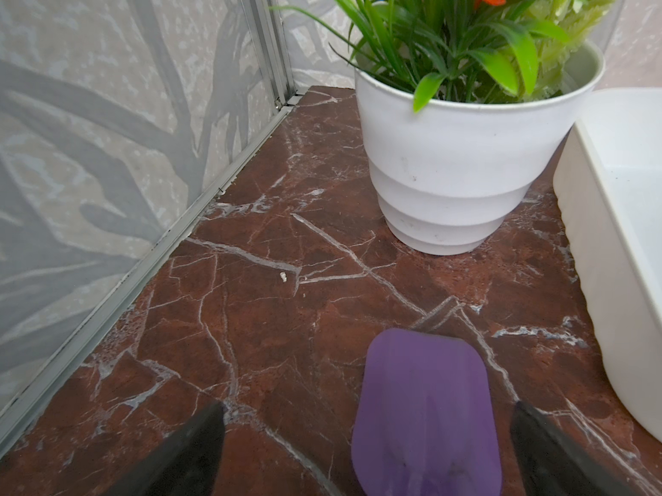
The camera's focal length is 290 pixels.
Input: How far ahead of the fingertips is the flower pot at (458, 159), measured along the gripper's pointing direction?
Output: 8.2 centimetres
Input: How far ahead of the fingertips is the purple scoop, measured along the gripper's pointing direction?
Output: 1.8 centimetres
Input: By how much, and which way, is the flower pot off to the side of the gripper?
Output: 4.6 centimetres to the right
